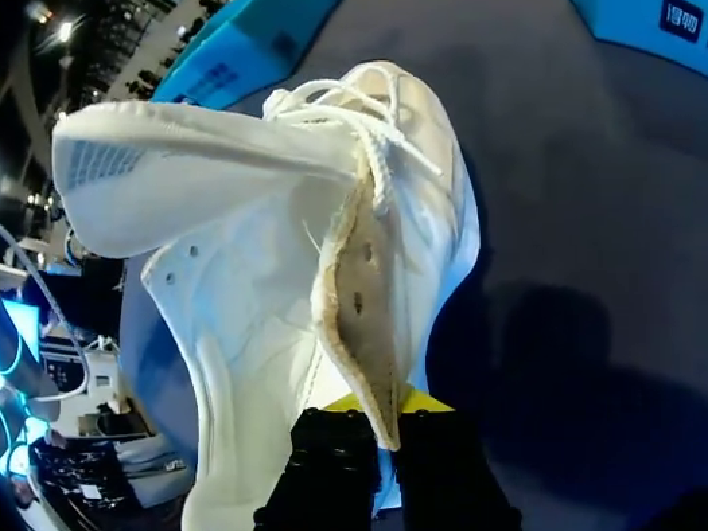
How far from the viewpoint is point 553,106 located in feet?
0.528

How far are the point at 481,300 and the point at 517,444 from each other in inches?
4.05

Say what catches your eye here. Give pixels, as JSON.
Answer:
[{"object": "laces", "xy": [370, 136]}, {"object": "tongue", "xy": [197, 170]}, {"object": "shoe", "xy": [277, 257]}]

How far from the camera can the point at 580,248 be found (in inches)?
5.48

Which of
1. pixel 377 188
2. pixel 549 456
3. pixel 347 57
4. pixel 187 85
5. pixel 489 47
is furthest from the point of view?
pixel 187 85

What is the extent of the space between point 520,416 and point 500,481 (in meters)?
0.053

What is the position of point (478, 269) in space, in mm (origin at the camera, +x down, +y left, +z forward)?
(2, -82, 174)

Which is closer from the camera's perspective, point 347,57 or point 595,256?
point 595,256

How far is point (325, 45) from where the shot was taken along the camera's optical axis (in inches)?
13.36

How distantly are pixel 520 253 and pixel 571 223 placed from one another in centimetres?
4.3

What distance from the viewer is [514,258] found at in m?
0.162

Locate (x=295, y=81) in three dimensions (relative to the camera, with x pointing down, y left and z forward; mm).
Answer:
(-268, 93, 345)

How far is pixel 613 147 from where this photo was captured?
131 mm

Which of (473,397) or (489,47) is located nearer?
(473,397)

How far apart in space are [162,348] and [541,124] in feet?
1.961

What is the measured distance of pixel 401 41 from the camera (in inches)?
10.26

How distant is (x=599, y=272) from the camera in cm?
13.0

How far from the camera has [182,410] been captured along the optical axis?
13.50 inches
